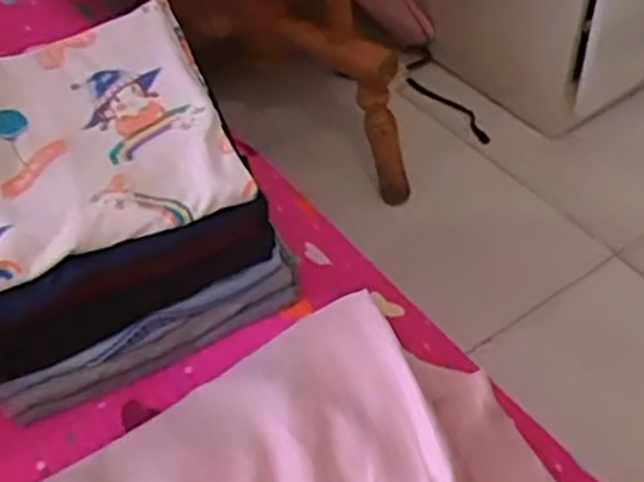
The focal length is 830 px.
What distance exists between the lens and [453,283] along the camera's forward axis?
1.182m

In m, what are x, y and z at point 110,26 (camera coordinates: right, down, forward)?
(-0.165, -0.168, 0.632)

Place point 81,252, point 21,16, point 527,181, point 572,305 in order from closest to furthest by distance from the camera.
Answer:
point 81,252 → point 21,16 → point 572,305 → point 527,181

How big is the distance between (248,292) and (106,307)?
112mm

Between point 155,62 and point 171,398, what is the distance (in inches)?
10.12

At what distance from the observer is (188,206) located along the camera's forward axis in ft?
1.814

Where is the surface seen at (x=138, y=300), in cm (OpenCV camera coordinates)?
(-13.3, 4.3, 59.4)

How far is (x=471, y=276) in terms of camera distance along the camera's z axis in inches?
46.80

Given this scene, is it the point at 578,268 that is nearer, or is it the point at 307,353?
the point at 307,353

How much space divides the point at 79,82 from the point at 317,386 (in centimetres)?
29.0

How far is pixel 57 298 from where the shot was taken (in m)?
0.551

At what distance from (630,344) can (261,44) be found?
0.691 meters

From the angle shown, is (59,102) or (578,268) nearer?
(59,102)

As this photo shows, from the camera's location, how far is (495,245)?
1244 millimetres

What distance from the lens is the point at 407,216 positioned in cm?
128.9

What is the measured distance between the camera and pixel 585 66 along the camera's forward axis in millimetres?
1238

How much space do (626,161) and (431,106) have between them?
32.8 cm

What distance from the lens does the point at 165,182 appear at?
1.843 ft

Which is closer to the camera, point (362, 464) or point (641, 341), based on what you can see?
point (362, 464)

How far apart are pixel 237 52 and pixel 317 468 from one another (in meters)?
0.853

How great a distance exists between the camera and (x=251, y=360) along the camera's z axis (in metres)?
0.610

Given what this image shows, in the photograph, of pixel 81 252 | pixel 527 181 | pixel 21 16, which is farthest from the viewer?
pixel 527 181

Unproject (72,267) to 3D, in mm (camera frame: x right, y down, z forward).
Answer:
(-165, 17, 539)
